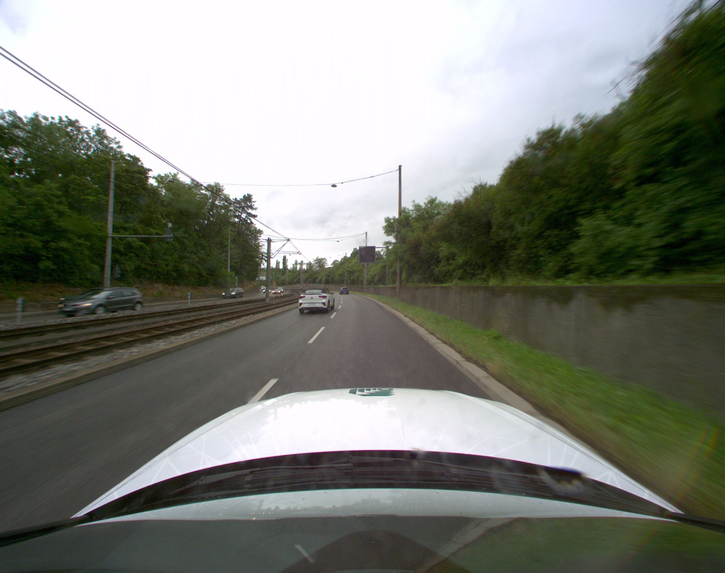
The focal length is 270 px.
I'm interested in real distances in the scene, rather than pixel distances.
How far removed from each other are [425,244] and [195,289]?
33.7m

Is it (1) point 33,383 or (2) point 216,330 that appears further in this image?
(2) point 216,330

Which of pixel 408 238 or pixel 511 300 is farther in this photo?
pixel 408 238

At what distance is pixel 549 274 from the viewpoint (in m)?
7.85

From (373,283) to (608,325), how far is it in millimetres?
43550

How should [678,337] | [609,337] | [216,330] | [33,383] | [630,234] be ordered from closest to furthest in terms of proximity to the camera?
[678,337] → [609,337] → [33,383] → [630,234] → [216,330]

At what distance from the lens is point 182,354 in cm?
658

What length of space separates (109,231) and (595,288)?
32.1 metres

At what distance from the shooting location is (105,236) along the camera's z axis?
2266cm

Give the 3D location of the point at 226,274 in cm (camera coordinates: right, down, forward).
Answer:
(-2340, -164, 4492)

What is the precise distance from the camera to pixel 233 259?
57.5 metres

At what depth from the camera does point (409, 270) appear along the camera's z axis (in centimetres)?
2561

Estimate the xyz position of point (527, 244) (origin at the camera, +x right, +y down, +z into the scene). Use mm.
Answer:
(4550, -1121, 7727)

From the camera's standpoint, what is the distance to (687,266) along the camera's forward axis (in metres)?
4.67

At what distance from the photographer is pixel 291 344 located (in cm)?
749

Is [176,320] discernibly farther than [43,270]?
No

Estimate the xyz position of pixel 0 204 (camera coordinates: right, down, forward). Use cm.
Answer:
(-2185, -470, 1614)

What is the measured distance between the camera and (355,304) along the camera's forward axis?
23.1 meters

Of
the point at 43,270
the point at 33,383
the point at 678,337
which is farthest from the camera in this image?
the point at 43,270

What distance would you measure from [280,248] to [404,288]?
46.5ft

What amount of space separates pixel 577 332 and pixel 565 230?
4086 millimetres

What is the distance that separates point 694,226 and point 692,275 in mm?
688

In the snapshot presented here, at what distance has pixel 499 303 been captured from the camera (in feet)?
22.1
